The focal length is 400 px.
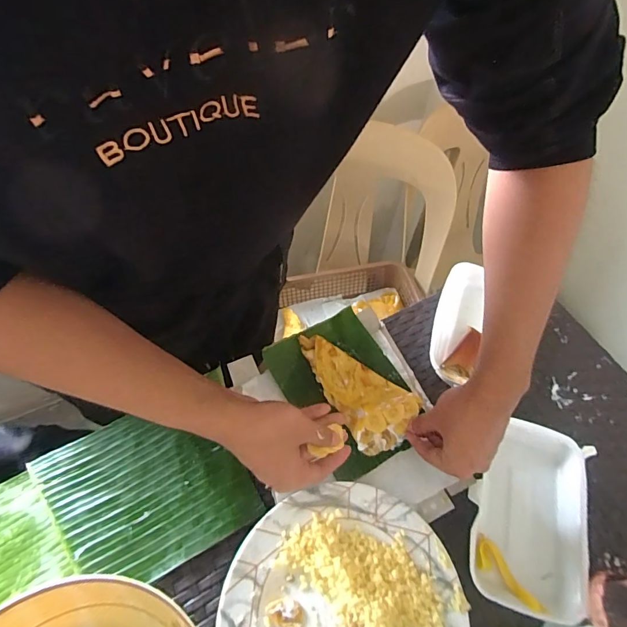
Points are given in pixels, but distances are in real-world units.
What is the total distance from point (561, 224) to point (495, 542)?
32.9cm

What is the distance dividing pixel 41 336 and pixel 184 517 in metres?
0.247

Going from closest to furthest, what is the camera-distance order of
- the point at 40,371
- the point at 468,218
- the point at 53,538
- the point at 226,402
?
1. the point at 40,371
2. the point at 226,402
3. the point at 53,538
4. the point at 468,218

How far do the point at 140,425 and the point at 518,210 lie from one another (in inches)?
17.59

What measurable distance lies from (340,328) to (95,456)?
313 mm

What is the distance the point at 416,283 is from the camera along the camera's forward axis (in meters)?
0.868

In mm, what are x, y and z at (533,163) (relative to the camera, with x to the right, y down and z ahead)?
(164, -112, 286)

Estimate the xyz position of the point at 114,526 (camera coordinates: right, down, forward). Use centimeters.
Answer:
(-19.6, 20.9, 42.3)

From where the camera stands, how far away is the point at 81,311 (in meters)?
0.305

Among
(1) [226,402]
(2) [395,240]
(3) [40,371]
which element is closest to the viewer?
(3) [40,371]

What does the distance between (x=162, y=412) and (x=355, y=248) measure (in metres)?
0.684

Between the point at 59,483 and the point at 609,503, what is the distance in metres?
0.588

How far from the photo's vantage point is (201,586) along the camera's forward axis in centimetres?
40.5

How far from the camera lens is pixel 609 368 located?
519mm

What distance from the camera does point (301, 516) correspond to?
42.0 cm

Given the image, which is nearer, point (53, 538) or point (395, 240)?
point (53, 538)

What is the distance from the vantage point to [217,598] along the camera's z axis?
1.308 feet

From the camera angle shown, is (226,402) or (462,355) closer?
(226,402)

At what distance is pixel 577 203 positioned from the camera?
293 millimetres

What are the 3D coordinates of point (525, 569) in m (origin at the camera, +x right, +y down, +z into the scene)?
(0.211, 0.252, 0.405)

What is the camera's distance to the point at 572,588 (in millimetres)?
389

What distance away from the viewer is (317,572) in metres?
0.400

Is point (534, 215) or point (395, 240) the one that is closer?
point (534, 215)
